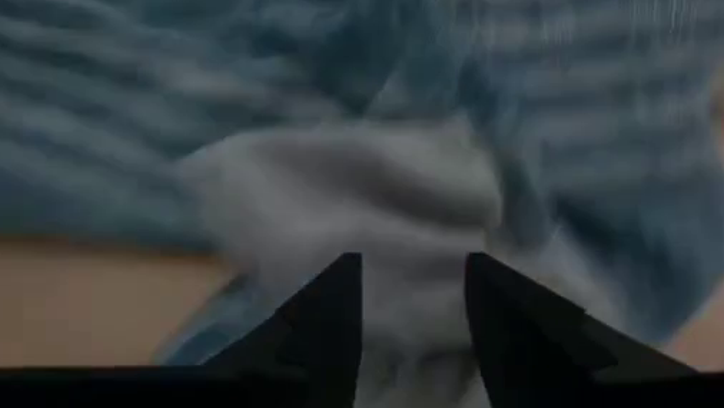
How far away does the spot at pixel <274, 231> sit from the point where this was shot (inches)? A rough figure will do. 5
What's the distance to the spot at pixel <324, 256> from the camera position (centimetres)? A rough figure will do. 13
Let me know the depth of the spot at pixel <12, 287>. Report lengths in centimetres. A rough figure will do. 17
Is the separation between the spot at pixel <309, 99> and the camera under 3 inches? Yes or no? no
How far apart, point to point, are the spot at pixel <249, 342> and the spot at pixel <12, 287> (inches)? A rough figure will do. 6
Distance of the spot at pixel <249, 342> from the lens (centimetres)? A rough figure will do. 6
